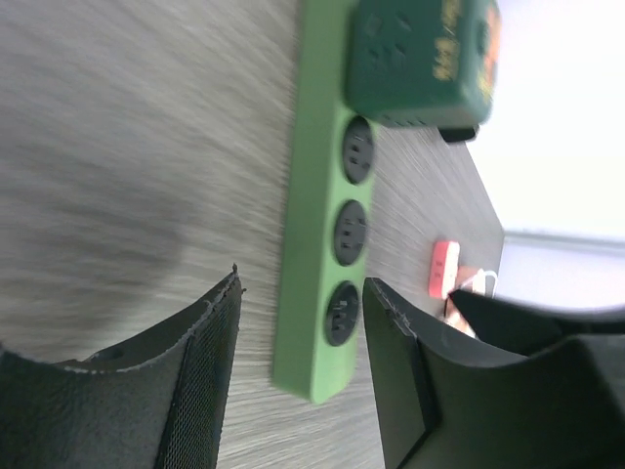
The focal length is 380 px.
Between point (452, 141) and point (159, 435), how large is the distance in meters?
0.41

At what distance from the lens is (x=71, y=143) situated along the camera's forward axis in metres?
0.12

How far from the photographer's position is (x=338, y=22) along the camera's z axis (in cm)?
18.7

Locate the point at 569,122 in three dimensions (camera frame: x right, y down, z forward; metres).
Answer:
(0.276, -0.123, 0.409)

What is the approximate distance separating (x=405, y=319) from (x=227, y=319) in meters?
0.06

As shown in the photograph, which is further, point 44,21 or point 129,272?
point 129,272

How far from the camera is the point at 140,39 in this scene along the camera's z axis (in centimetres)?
13.3

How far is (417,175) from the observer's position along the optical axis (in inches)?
14.33

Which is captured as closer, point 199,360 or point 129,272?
point 199,360

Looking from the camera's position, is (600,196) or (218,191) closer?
(218,191)

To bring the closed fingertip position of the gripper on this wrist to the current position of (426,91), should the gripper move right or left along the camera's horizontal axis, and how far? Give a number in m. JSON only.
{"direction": "right", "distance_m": 0.052}

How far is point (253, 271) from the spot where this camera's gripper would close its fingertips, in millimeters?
51

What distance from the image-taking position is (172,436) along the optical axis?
0.237ft

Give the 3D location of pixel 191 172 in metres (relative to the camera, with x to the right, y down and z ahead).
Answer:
(-0.050, -0.026, 0.157)

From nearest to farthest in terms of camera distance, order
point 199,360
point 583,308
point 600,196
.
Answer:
point 199,360
point 600,196
point 583,308

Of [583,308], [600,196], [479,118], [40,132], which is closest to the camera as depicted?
[40,132]

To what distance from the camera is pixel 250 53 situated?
17.5 centimetres

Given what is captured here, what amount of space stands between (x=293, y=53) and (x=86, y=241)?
5.46 inches

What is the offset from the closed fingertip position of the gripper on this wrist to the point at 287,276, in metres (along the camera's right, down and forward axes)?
(-0.011, 0.003, 0.057)

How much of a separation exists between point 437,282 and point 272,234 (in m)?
0.28

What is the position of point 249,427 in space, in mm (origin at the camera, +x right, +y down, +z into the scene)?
(-34, 102, 203)

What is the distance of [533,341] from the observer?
10.31 inches

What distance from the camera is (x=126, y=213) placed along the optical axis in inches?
5.33

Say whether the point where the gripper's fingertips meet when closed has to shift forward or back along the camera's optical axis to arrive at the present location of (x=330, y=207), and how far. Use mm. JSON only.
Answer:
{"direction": "forward", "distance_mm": 45}

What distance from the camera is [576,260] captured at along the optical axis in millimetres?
803

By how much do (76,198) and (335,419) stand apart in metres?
0.24

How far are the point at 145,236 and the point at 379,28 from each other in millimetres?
136
